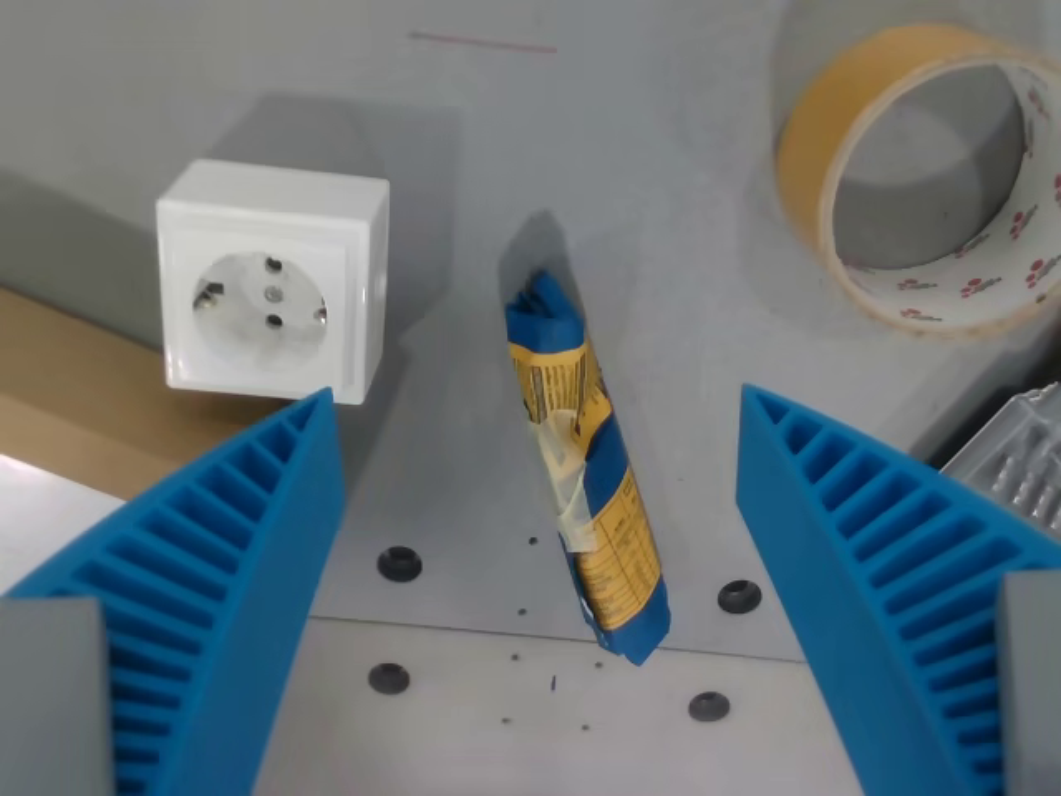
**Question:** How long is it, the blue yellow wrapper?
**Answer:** 150mm

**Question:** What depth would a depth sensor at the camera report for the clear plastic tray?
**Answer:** 362mm

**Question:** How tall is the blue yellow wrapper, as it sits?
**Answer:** 38mm

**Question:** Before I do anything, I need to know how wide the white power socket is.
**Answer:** 67mm

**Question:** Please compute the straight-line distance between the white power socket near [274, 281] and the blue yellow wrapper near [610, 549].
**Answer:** 148mm

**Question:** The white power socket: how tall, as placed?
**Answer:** 48mm

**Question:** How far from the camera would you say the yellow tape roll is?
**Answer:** 316mm

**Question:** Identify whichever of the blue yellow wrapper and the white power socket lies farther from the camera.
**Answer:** the blue yellow wrapper

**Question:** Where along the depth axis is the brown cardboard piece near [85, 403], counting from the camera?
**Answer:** 315mm

